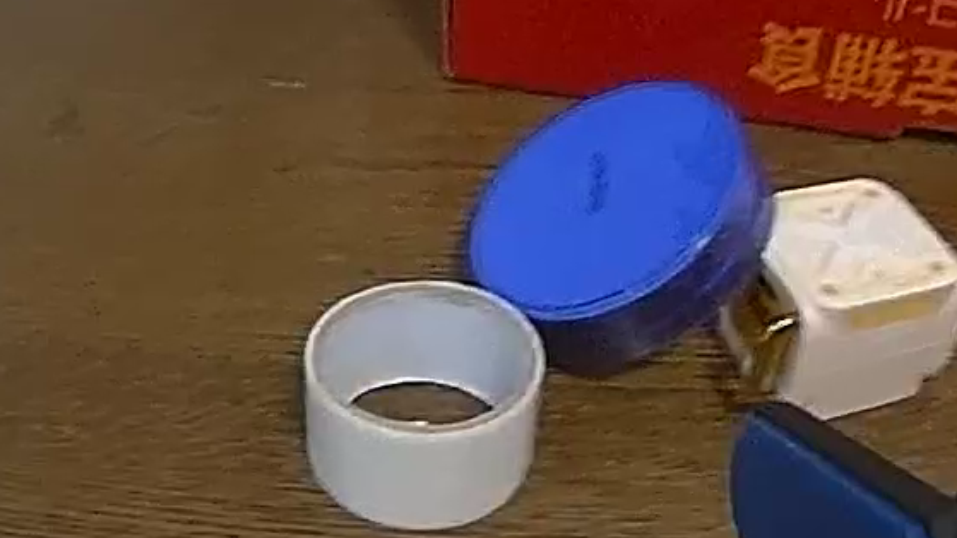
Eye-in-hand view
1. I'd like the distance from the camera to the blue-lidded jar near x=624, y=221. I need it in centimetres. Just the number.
24.8
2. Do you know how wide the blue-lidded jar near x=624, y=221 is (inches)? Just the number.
2.3
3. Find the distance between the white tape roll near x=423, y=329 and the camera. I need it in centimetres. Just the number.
25.0
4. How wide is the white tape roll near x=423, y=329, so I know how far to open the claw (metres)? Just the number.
0.041
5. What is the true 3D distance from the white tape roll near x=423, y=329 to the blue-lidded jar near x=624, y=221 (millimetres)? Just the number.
45
